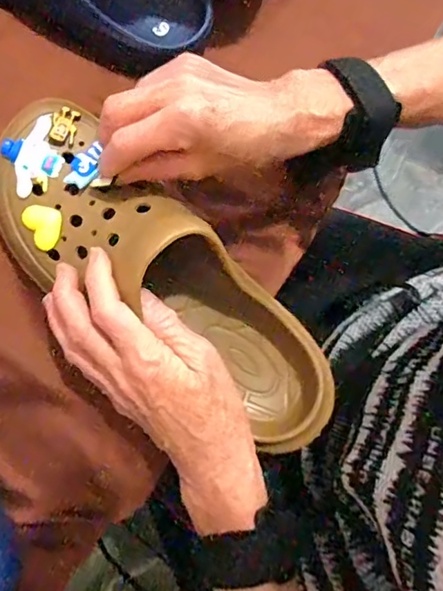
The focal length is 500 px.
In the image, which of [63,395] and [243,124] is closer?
[243,124]

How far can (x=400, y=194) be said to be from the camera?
3.627 ft

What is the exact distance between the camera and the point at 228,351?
15.30 inches

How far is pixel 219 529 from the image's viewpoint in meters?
0.315

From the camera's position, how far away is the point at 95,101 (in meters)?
0.387

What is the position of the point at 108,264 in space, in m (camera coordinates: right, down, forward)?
(-0.070, -0.020, 0.305)

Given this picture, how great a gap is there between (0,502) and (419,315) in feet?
1.092

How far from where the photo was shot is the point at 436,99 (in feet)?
1.035

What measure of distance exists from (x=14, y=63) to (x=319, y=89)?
253 millimetres

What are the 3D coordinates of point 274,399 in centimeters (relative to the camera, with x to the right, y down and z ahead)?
(3.5, 7.1, 38.7)

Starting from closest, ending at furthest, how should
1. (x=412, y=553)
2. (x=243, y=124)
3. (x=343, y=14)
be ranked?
(x=412, y=553) < (x=243, y=124) < (x=343, y=14)

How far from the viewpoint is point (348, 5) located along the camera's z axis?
0.695 meters

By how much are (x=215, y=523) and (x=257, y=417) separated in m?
0.085

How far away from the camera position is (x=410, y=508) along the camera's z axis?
0.253 m

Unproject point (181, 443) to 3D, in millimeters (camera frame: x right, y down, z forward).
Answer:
(-26, 85, 315)

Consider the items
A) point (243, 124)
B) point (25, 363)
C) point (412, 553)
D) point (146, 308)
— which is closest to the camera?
point (412, 553)

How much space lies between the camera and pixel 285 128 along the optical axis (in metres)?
0.300

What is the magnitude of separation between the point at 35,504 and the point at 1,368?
9.9 cm

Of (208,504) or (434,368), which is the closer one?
(434,368)

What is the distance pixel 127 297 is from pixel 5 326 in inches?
5.37

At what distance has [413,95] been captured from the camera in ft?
1.025

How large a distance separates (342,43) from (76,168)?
610mm
